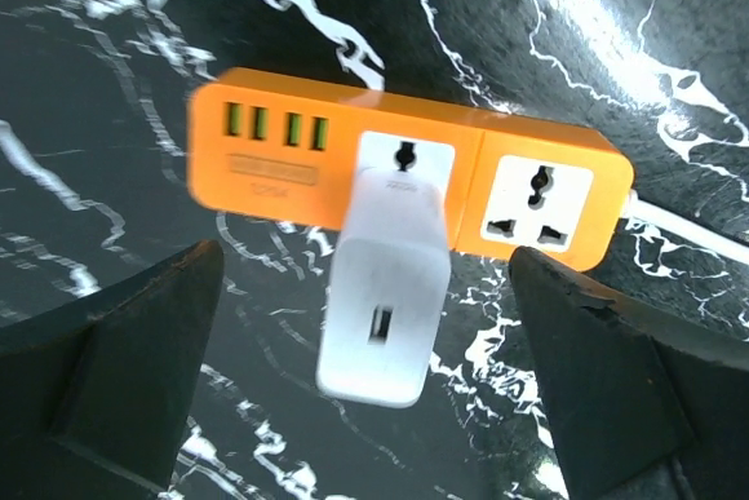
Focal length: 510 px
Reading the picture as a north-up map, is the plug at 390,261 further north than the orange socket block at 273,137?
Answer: no
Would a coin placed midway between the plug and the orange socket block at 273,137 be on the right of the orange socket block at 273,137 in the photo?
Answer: yes
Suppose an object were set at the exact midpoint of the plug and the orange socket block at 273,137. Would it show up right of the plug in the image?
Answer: no
